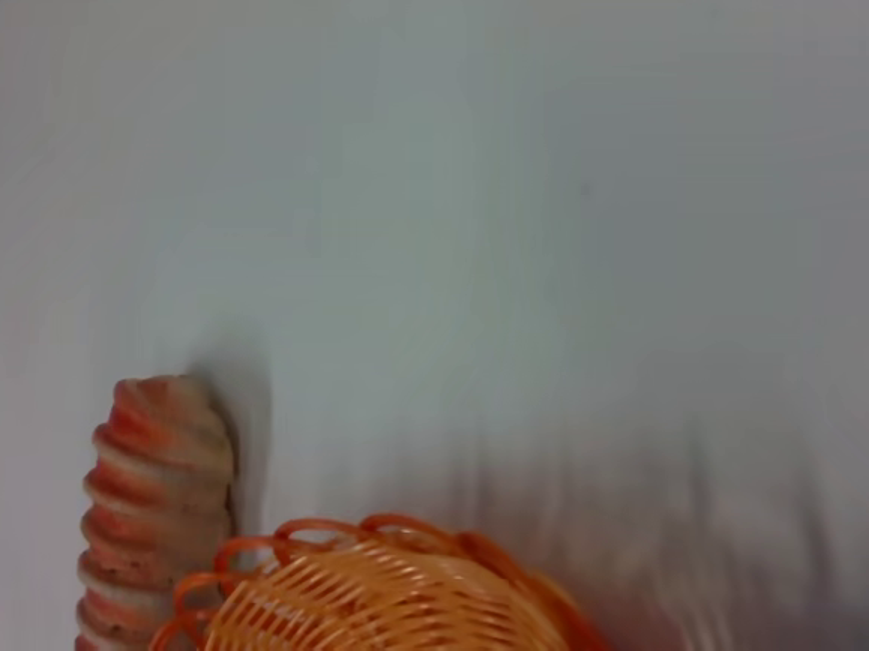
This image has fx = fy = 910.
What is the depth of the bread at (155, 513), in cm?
34.0
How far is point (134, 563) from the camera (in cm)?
31.5
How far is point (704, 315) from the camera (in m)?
0.201
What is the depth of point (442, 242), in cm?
26.1
